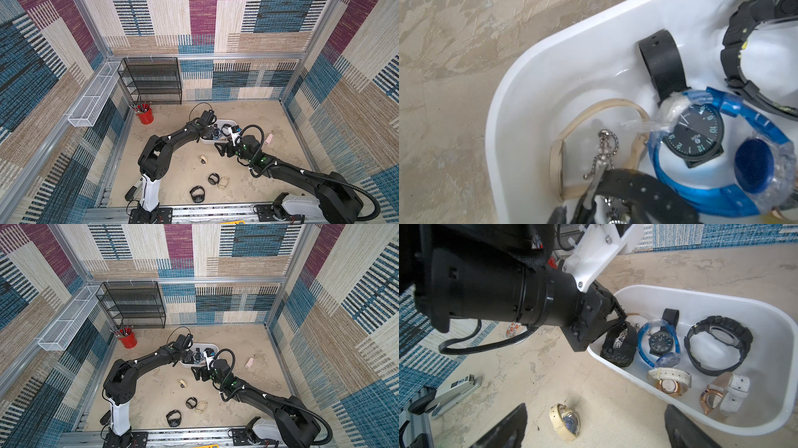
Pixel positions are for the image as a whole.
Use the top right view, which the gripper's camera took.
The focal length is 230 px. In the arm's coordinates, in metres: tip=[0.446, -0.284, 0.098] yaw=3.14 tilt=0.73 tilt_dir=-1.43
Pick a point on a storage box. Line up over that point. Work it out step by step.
Storage box: pixel (590, 43)
Spot straight below the gripper: (606, 201)
Offset right in the image ≈ -0.007 m
Offset up in the image ≈ 0.081 m
Image right, in the arm's axes = (cos(yaw), sin(yaw)) = (cos(3.14), sin(3.14)) = (-1.000, 0.002)
Image up, in the arm's axes = (-sin(yaw), cos(yaw)) = (-0.002, -1.000)
Move = offset right × image right + offset up × image up = -0.007 × (-1.000, 0.002) + 0.081 × (-0.002, -1.000) = (0.007, -0.081) m
Target = tip + move = (0.446, -0.284) + (0.007, -0.081) = (0.453, -0.365) m
Distance to move = √(0.007² + (-0.081)²) = 0.081 m
Lined up before moving (within 0.02 m)? 0.081 ≥ 0.02, so no
